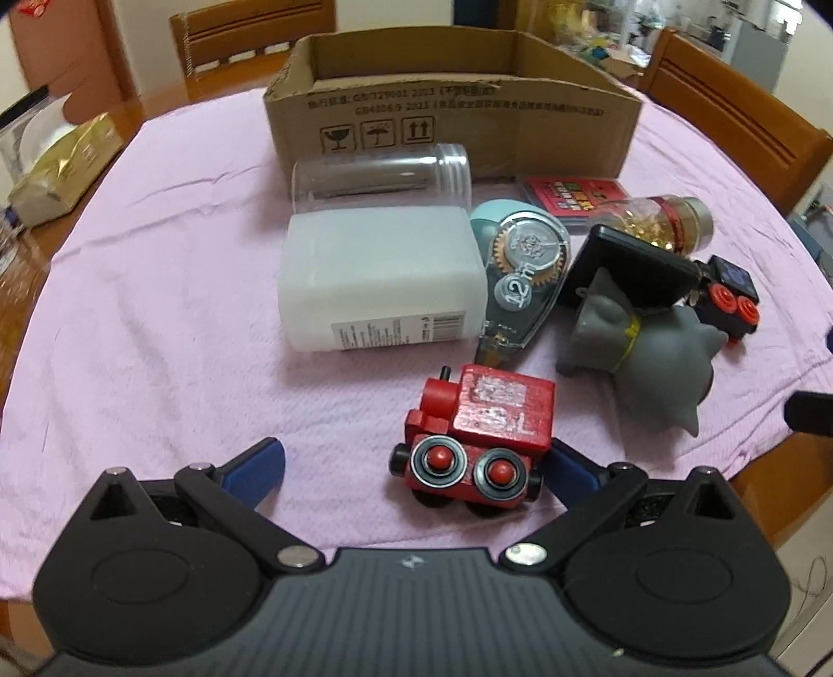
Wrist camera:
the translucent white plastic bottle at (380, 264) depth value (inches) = 5.9
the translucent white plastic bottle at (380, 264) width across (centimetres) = 8.0
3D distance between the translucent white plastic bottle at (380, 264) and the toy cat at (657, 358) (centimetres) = 11.6
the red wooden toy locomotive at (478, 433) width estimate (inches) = 1.9
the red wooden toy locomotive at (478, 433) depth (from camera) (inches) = 4.8
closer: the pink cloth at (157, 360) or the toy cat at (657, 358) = toy cat
